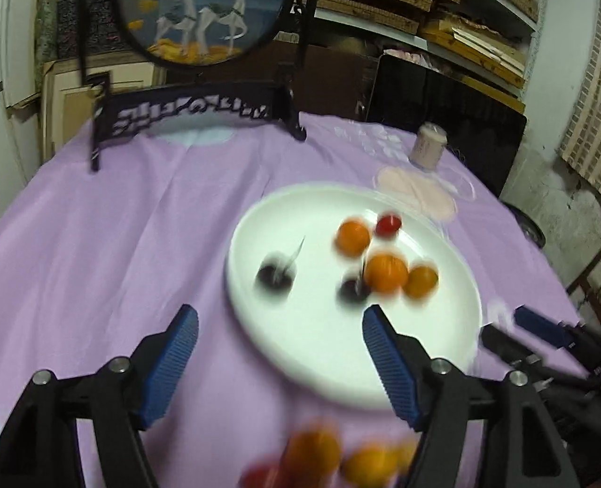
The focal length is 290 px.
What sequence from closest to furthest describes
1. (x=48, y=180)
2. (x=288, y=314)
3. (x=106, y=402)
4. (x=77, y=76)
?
1. (x=106, y=402)
2. (x=288, y=314)
3. (x=48, y=180)
4. (x=77, y=76)

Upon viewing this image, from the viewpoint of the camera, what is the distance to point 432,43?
1.00 meters

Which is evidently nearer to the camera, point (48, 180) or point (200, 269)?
point (200, 269)

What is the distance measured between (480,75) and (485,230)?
1.25m

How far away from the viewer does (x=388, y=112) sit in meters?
1.13

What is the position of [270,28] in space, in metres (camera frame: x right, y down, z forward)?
(-0.045, -0.376, 0.400)

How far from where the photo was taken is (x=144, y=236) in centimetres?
26.0

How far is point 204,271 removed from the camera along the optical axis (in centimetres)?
24.8

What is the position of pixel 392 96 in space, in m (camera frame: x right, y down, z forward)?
(0.402, -0.624, 1.074)

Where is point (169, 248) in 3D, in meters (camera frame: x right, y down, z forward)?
(-0.128, 0.005, 0.265)

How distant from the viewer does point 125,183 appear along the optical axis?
330mm

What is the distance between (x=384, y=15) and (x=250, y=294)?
50.00 inches

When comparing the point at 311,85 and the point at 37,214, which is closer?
the point at 37,214

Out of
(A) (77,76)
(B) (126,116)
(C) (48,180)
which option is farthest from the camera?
(A) (77,76)

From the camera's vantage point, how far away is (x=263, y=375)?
200mm

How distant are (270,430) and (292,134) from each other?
0.51 meters

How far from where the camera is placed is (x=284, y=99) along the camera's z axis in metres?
0.52

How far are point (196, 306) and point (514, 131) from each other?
1.73 meters

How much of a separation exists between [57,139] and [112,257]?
1.24 metres

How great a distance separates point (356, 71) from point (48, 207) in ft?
3.91

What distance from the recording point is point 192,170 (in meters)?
0.38

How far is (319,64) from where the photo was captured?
3.341ft

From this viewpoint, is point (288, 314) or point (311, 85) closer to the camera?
point (288, 314)
